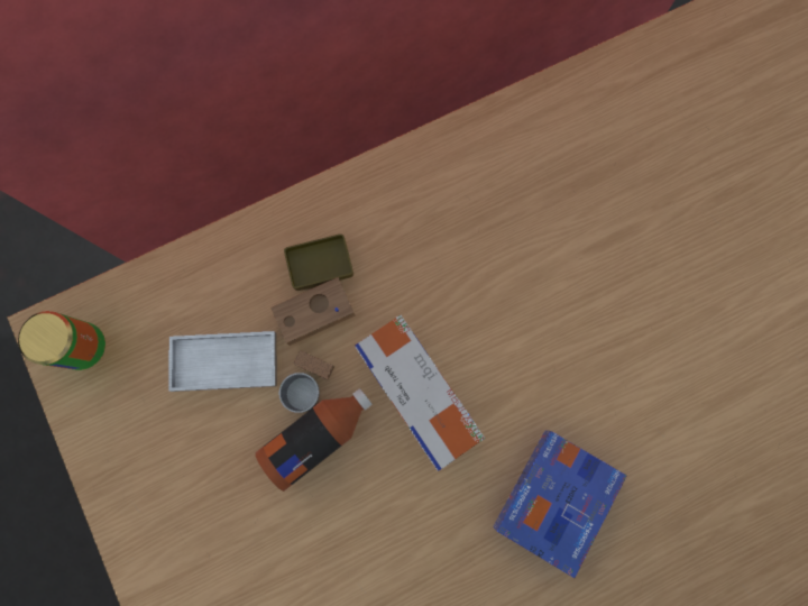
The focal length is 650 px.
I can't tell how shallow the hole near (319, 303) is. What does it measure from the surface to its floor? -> 15 mm
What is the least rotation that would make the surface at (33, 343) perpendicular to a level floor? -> 90°
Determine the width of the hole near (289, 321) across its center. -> 17 mm
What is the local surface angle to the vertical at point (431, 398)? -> 90°
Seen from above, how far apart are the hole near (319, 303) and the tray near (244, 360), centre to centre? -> 168 mm
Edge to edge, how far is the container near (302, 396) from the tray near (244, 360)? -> 14 mm
